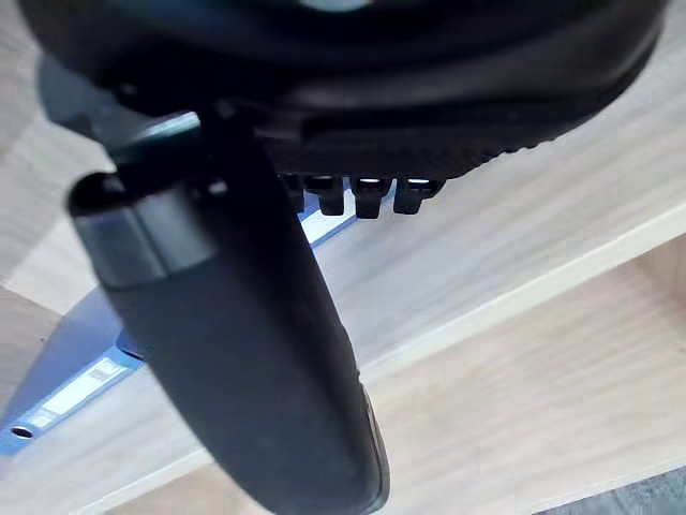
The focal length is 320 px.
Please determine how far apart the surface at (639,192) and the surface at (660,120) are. About 1.6 inches.
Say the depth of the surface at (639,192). About 5.2 inches.
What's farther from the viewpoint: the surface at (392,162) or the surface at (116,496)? The surface at (116,496).
